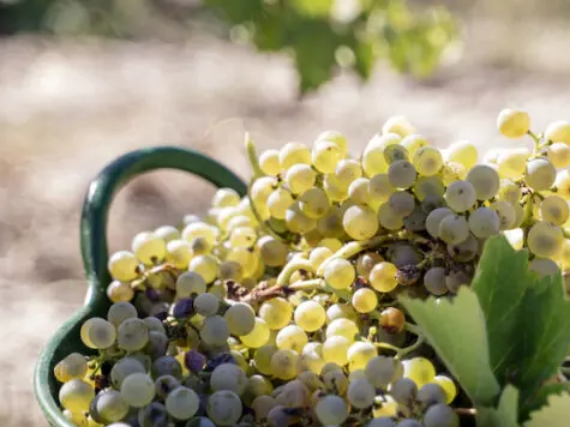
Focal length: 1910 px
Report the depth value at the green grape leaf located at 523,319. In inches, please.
37.3
